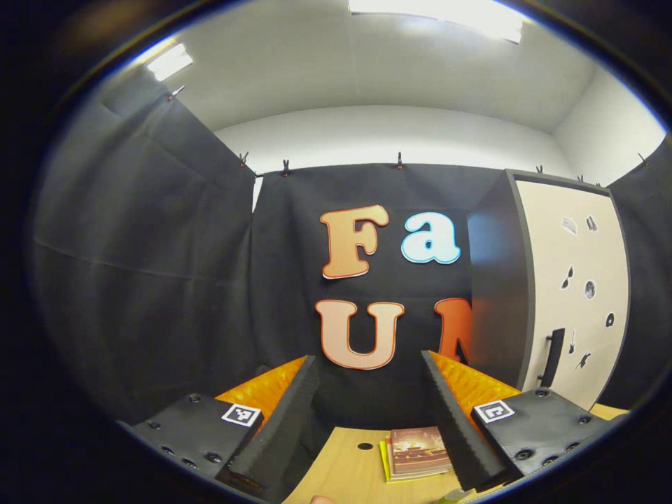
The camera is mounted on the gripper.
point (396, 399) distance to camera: 67.2 centimeters
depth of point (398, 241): 84.8 centimeters
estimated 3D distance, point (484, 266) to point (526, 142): 204.6 centimeters
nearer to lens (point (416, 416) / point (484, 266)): point (484, 266)
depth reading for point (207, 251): 67.0 centimeters
